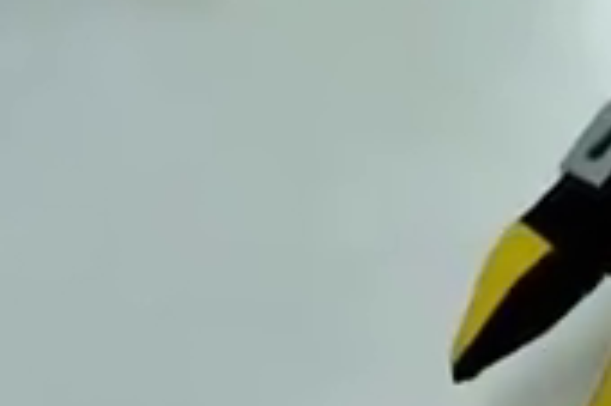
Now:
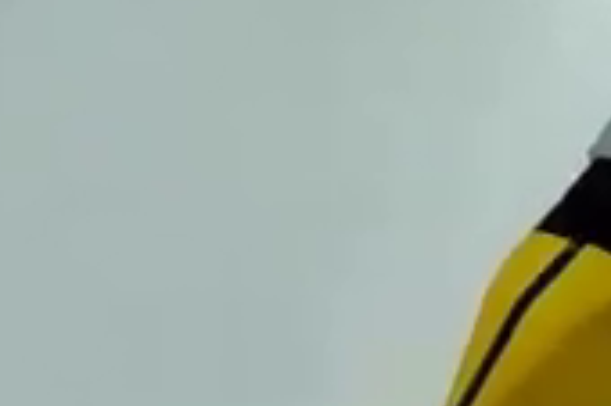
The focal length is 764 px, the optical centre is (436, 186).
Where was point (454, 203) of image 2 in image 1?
[461, 271]
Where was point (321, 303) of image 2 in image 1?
[364, 338]
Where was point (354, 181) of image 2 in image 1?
[386, 251]
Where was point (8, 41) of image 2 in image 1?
[87, 115]
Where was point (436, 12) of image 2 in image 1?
[448, 119]
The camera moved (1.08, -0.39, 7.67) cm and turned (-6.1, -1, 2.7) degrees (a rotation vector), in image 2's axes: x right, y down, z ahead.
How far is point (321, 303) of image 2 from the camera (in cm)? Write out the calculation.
Match in image 1: (364, 338)
Lens distortion: small
Without the rotation = (364, 338) rotated by (6.1, 1, -2.7) degrees = (384, 258)
Parallax in x = 384 - 321 = 63 px
Pixels from centre = 384 - 436 = -52 px
Depth = (focal length * move right - pixels from centre * move ahead) / parallax = (764 * 1.08 - (-52) * 7.67) / 63 = (825.12 - (-398.84)) / 63 = 1223.96 / 63 = 19.4 cm
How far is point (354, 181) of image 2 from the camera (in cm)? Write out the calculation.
Match in image 1: (386, 251)
Lens distortion: small
Without the rotation = (386, 251) rotated by (6.1, 1, -2.7) degrees = (401, 171)
Parallax in x = 401 - 354 = 47 px
Pixels from centre = 401 - 436 = -35 px
Depth = (focal length * move right - pixels from centre * move ahead) / parallax = (764 * 1.08 - (-35) * 7.67) / 47 = (825.12 - (-268.45)) / 47 = 1093.57 / 47 = 23.3 cm
